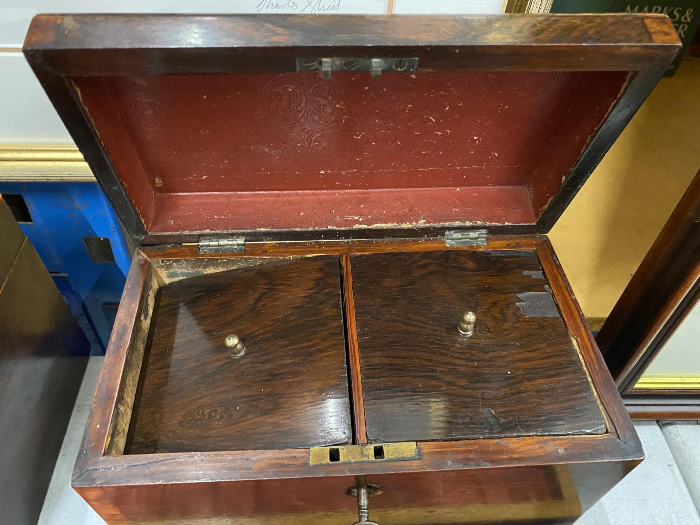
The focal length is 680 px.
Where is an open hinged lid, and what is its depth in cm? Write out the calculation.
Pixel: (342, 117)
Endpoints: (63, 117), (636, 108)
Span in the image = √((636 − 63)² + (117 − 108)²) = 573 px
True span ≈ 23.4 cm
Distance = focal length × true span ÷ span in the image = 680 × 23.4 ÷ 573 = 27.8 cm
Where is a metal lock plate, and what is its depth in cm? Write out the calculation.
Pixel: (357, 65)
Endpoints: (297, 65), (417, 65)
Span in the image = 417 − 297 = 120 px
True span ≈ 4.0 cm
Distance = focal length × true span ÷ span in the image = 680 × 4.0 ÷ 120 = 22.7 cm
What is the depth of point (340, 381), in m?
0.281
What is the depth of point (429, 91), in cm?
27.5
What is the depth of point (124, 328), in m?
0.279
